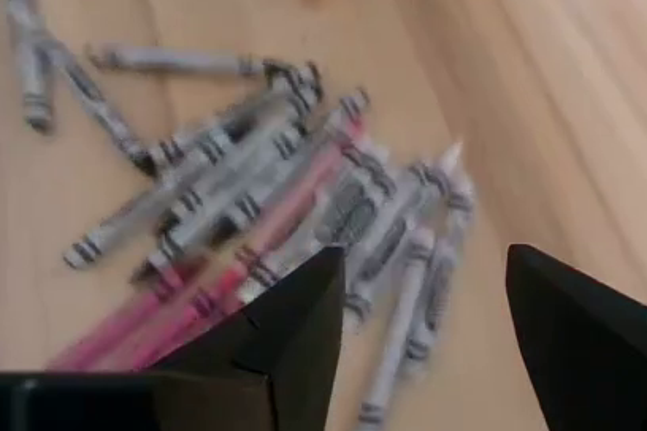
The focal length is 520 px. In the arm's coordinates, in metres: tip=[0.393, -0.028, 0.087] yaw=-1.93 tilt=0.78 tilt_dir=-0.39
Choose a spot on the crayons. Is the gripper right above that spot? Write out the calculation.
Crayons: at (260, 205)
Where the gripper would land: (405, 324)
Error right in the image: about -0.057 m
Error up in the image: about 0.045 m
Image right, in the arm's axes = (cos(yaw), sin(yaw)) = (cos(-1.93), sin(-1.93)) = (-0.352, -0.936)
Image up, in the arm's axes = (-sin(yaw), cos(yaw)) = (0.936, -0.352)
Move = error right * image right + error up * image up = -0.057 * (-0.352, -0.936) + 0.045 * (0.936, -0.352) = (0.062, 0.038) m
Goal = tip + move = (0.393, -0.028) + (0.062, 0.038) = (0.455, 0.010) m
Distance to move = sqrt(0.062^2 + 0.038^2) = 0.073 m
Lined up (within 0.02 m)? 0.073 >= 0.02, so no
